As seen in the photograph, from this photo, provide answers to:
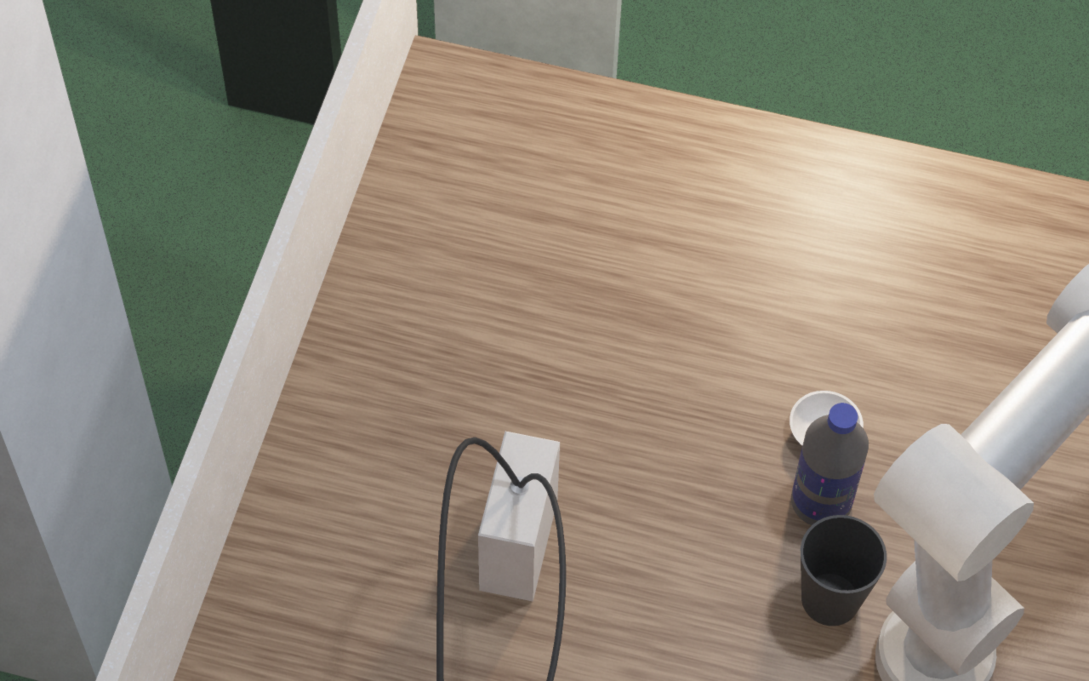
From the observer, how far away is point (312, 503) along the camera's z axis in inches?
98.41

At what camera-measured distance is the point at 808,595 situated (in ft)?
7.84

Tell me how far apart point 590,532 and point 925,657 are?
389 millimetres

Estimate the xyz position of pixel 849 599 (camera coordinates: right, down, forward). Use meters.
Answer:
(0.314, 0.267, 2.352)

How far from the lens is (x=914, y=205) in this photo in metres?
2.72

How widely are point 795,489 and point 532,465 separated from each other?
0.30m

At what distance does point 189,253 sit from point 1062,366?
6.214 ft

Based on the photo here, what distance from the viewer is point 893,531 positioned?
8.176 ft

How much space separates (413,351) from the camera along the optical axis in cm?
260.2

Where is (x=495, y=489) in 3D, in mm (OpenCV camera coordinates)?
(-51, 153, 2359)

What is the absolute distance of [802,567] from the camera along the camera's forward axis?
2.35 m

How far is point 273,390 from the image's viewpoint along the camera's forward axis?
8.313 ft

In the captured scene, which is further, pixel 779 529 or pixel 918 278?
pixel 918 278

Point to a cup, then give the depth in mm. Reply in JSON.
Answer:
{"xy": [839, 567], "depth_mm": 2448}

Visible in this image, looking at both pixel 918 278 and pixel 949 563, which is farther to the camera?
pixel 918 278

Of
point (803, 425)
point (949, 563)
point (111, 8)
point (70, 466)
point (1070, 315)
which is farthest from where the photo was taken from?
point (111, 8)

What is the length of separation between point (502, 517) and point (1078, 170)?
5.732 feet

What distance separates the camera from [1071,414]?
2.05 meters
